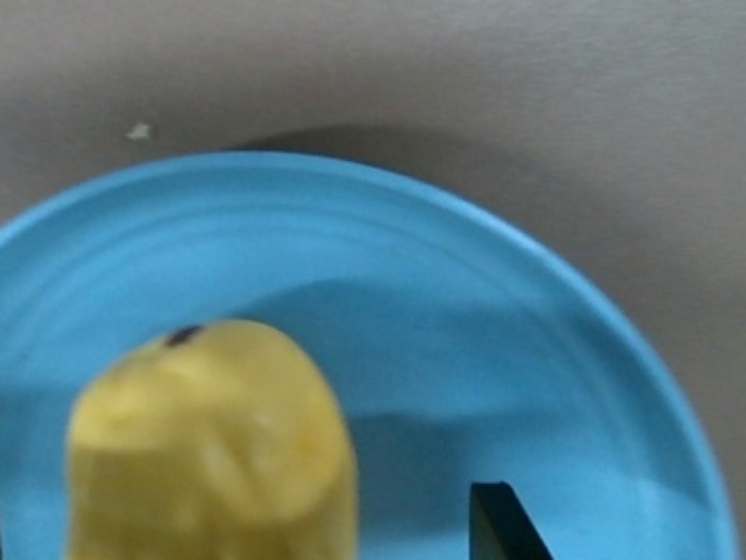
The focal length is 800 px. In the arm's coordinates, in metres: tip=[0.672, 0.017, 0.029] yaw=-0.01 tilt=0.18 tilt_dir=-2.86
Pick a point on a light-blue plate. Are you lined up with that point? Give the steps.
Light-blue plate: at (530, 397)
Going straight down, the gripper lands at: (235, 503)
Offset right in the image ≈ 0.062 m
Offset up in the image ≈ 0.017 m
Image right, in the arm's axes = (cos(yaw), sin(yaw)) = (cos(-0.01), sin(-0.01)) = (1.000, -0.010)
Image up, in the arm's axes = (-sin(yaw), cos(yaw)) = (0.010, 1.000)
Move = offset right * image right + offset up * image up = 0.062 * (1.000, -0.010) + 0.017 * (0.010, 1.000) = (0.062, 0.016) m
New position = tip + move = (0.672, 0.017) + (0.062, 0.016) = (0.734, 0.033) m
Length of the move = sqrt(0.062^2 + 0.016^2) = 0.064 m
Lined up (within 0.02 m)? 0.064 >= 0.02, so no
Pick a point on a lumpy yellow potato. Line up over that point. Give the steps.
Lumpy yellow potato: at (215, 507)
Going straight down, the gripper lands at: (235, 503)
Offset right in the image ≈ 0.001 m
Offset up in the image ≈ 0.009 m
Image right, in the arm's axes = (cos(yaw), sin(yaw)) = (cos(-0.01), sin(-0.01)) = (1.000, -0.010)
Image up, in the arm's axes = (-sin(yaw), cos(yaw)) = (0.010, 1.000)
Move = offset right * image right + offset up * image up = 0.001 * (1.000, -0.010) + 0.009 * (0.010, 1.000) = (0.001, 0.009) m
New position = tip + move = (0.672, 0.017) + (0.001, 0.009) = (0.673, 0.026) m
Length of the move = sqrt(0.001^2 + 0.009^2) = 0.009 m
Lined up already (within 0.02 m)? 0.009 < 0.02, so yes
